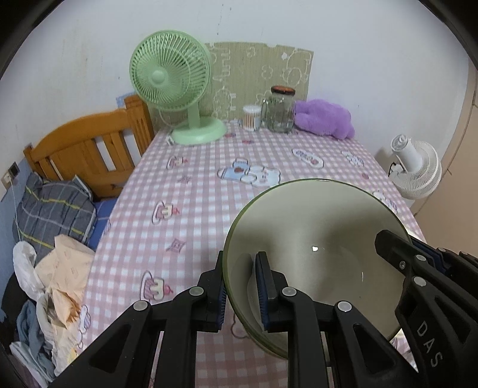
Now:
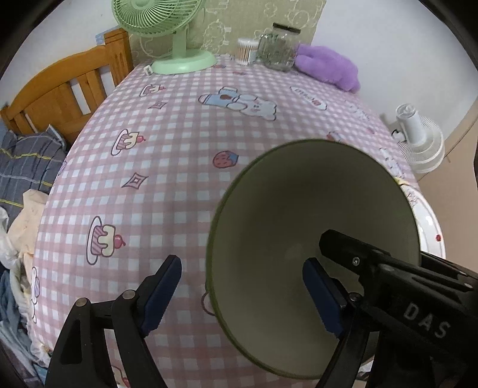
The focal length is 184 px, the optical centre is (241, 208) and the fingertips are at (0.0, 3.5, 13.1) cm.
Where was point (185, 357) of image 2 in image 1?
[218, 368]
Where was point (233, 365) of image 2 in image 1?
[253, 373]
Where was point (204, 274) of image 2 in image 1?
[233, 311]
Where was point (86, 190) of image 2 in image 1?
[134, 250]
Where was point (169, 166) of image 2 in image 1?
[201, 235]
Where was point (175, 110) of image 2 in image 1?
[200, 185]
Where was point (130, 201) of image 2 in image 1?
[174, 261]
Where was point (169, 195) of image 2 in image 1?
[204, 257]
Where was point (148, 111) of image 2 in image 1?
[177, 185]
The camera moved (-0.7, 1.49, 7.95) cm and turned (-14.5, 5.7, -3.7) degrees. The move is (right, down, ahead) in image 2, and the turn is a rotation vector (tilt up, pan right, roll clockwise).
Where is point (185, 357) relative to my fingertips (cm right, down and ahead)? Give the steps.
In image 1: (218, 368)
Lens distortion: too large to triangulate
Depth: about 11.8 cm
Right of the camera: about -5.0 cm
Down from the camera: about 13.2 cm
From the fingertips = (right, down, depth) - fingertips = (-5.0, 13.2, 11.8) - (0.0, 3.5, 13.1) = (-5.0, 9.7, -1.3) cm
Between the fingers? no
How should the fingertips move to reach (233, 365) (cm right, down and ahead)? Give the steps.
In image 1: (253, 373)
Lens distortion: too large to triangulate
Depth: about 12.0 cm
Right of the camera: about -0.7 cm
Down from the camera: about 14.1 cm
From the fingertips = (right, down, depth) - fingertips = (-0.7, 14.1, 12.0) - (0.0, 3.5, 13.1) = (-0.7, 10.6, -1.1) cm
Between the fingers? no
